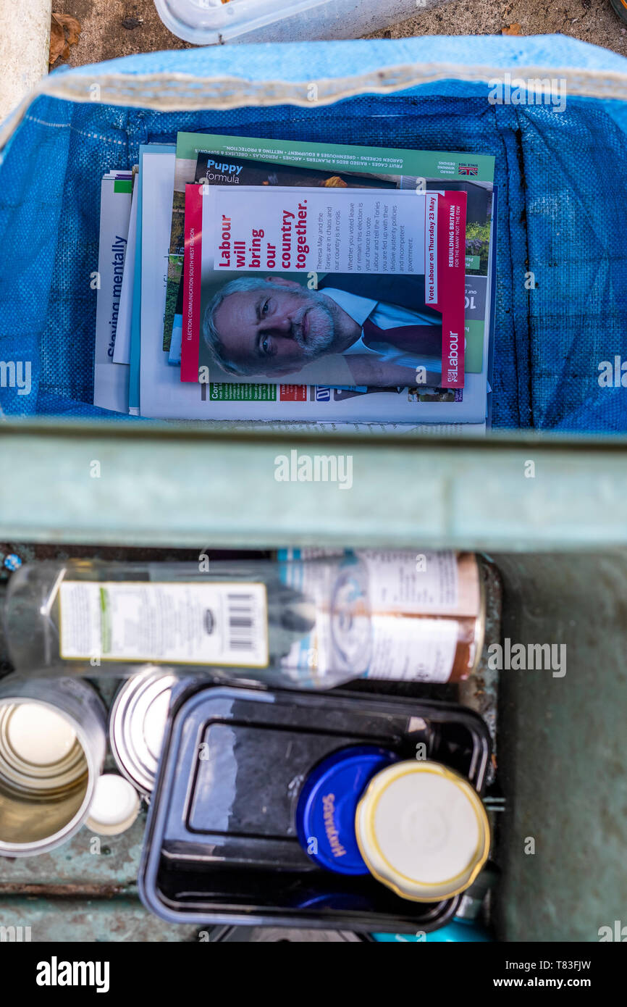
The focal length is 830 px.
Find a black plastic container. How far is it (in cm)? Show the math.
Pixel: (258, 800)
Endpoints: (141, 863), (485, 727)
Apparent size = sqrt((485 - 141)**2 + (863 - 727)**2) = 370 px
Actual size ~ 20.4 cm
Distance = focal length * actual size / apparent size = 830 * 20.4 / 370 = 45.8 cm
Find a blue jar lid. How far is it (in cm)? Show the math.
Pixel: (337, 805)
Endpoints: (320, 866), (355, 745)
Apparent size = sqrt((355 - 320)**2 + (866 - 745)**2) = 126 px
Actual size ~ 6.7 cm
Distance = focal length * actual size / apparent size = 830 * 6.7 / 126 = 44.1 cm
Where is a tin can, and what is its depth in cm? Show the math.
Pixel: (141, 725)
Endpoints: (133, 785), (150, 665)
Apparent size = sqrt((150 - 133)**2 + (785 - 665)**2) = 121 px
Actual size ~ 6.8 cm
Distance = focal length * actual size / apparent size = 830 * 6.8 / 121 = 46.6 cm
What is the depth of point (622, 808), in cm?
38.5
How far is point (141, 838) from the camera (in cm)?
46.9
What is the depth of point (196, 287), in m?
0.618
